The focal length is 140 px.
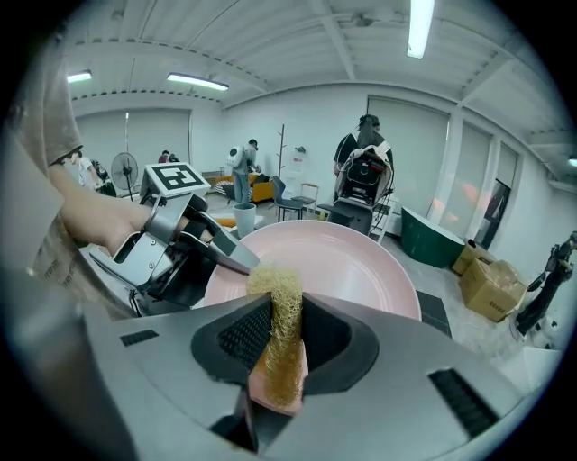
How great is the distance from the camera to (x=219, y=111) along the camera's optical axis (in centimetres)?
314.2

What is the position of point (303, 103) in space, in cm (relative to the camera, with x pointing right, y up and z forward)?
(32.4, 257.1, 225.4)

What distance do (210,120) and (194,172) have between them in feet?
15.74

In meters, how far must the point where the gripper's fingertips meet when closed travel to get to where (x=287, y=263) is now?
0.09

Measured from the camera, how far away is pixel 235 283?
0.519 feet

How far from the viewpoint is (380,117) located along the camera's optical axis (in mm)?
1782

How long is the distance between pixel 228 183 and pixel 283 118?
214.8 centimetres

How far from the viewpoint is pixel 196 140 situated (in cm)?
309.0

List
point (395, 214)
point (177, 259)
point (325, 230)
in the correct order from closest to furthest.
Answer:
point (177, 259), point (325, 230), point (395, 214)

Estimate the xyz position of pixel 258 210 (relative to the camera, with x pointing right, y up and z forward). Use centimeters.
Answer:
(-63.2, 36.6, 286.9)

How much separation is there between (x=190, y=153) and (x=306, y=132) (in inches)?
127.13

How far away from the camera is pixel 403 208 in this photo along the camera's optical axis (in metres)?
1.73

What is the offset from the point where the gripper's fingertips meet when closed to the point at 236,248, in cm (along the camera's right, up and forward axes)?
(-5.4, 2.7, 4.9)

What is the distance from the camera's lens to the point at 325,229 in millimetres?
231

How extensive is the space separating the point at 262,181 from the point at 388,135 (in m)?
2.83

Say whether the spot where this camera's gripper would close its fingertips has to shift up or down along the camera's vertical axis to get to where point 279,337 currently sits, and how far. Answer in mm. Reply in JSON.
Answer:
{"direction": "down", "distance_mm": 32}

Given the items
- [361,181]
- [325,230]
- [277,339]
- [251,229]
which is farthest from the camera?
[361,181]

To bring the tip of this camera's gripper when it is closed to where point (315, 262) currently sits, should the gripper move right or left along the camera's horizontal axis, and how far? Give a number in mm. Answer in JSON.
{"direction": "right", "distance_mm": 48}

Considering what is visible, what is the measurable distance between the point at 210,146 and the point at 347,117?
3.77 metres

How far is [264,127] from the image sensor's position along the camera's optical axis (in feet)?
9.36

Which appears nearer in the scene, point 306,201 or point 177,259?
point 177,259

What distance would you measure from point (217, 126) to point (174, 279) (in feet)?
16.20

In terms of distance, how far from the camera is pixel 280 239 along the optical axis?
216 millimetres

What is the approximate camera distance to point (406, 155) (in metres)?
1.78

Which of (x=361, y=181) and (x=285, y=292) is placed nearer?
(x=285, y=292)

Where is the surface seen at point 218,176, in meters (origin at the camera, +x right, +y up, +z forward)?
(-2.188, 1.626, 3.903)
